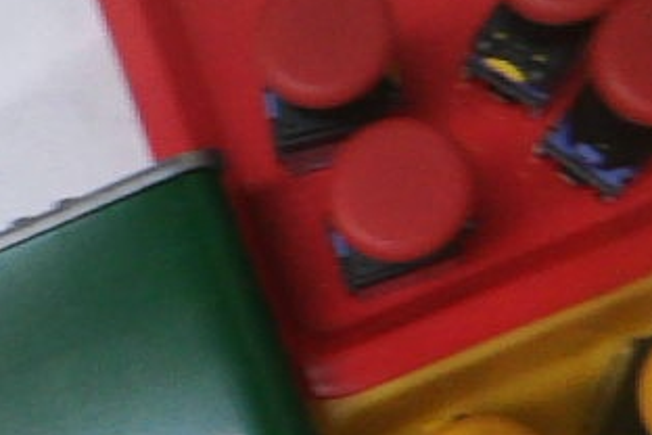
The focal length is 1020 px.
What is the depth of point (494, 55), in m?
0.294
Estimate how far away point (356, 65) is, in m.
0.264
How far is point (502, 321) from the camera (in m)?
0.293
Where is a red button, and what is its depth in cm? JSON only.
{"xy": [327, 26], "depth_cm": 26.5}
